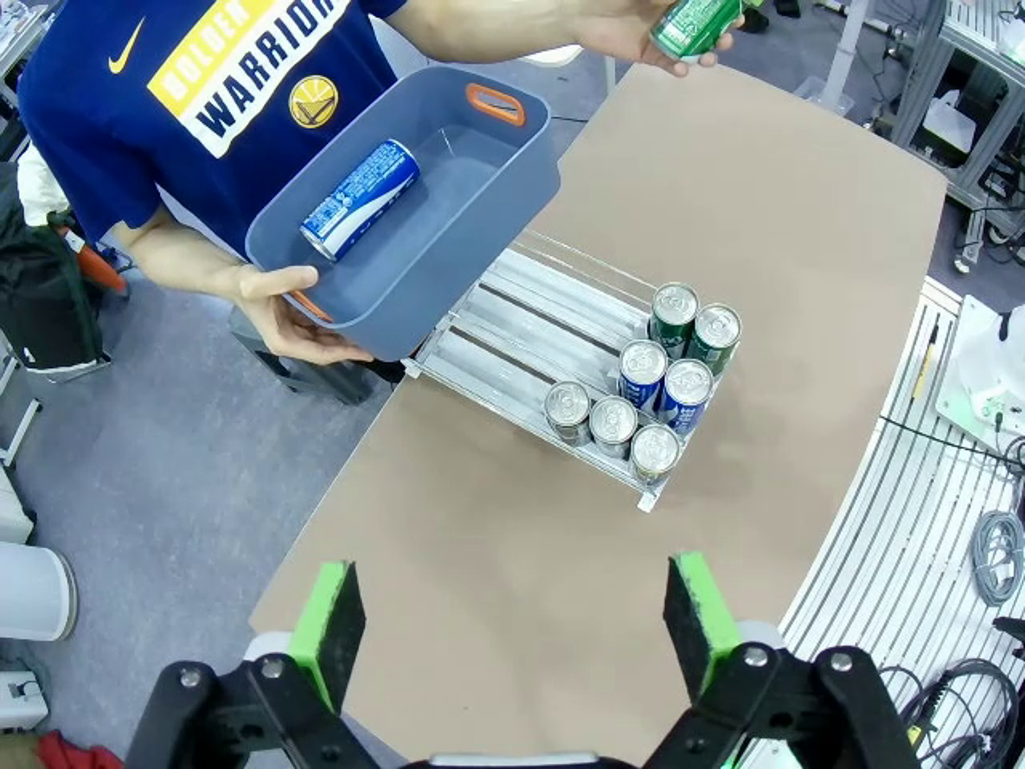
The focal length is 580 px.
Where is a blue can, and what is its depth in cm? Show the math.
Position in the image: (643, 361)
Endpoints: (620, 368), (662, 380)
Span in pixels = sqrt((662 - 620)^2 + (380 - 368)^2) = 44 px
Real span: about 4.6 cm
Distance = focal length * real span / span in pixels = 580 * 4.6 / 44 = 60.6 cm
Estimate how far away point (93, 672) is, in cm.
157.2
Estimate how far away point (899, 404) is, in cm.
78.4
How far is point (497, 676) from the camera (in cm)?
65.7
